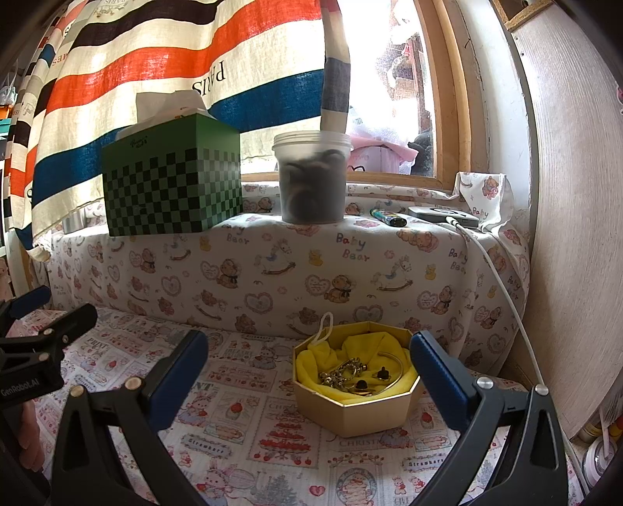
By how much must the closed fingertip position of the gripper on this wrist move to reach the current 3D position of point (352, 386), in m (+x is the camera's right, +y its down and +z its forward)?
(0.038, 0.074, 0.062)

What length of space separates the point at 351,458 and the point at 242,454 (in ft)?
0.271

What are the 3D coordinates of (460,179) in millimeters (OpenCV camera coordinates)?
(242, -134, 310)

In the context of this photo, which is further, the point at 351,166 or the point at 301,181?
the point at 351,166

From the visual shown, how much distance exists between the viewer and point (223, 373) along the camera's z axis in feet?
0.736

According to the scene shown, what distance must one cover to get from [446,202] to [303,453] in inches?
14.92

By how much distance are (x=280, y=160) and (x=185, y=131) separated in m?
0.114

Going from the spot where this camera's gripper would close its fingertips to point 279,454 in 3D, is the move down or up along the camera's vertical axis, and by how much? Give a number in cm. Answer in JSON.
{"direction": "down", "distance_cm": 11.0}

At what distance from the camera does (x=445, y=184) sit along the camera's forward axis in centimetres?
35.8

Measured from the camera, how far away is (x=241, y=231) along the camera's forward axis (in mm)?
256

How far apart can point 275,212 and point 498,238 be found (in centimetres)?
31.0

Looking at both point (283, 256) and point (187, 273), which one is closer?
point (283, 256)

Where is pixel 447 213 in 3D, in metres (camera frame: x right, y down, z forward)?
(0.176, -0.062, 0.265)

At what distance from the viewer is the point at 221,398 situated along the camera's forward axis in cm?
18.9

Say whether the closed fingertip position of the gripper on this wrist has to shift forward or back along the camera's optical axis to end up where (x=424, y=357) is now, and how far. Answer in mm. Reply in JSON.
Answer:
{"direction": "back", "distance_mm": 39}

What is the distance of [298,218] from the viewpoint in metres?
0.265

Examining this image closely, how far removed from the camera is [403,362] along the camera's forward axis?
0.202m

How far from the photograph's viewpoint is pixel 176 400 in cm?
6.8

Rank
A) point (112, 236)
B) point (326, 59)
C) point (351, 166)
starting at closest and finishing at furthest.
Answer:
1. point (326, 59)
2. point (112, 236)
3. point (351, 166)

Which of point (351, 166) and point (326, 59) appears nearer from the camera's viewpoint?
point (326, 59)

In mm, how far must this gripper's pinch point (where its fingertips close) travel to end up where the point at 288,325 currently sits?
167

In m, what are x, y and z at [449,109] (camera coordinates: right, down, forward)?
(0.254, -0.278, 0.311)

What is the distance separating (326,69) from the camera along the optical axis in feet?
0.647

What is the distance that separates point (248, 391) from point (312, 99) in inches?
13.15

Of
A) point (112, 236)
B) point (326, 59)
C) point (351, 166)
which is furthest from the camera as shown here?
point (351, 166)

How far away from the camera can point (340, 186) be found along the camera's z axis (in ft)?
0.855

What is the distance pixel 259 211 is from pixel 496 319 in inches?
15.39
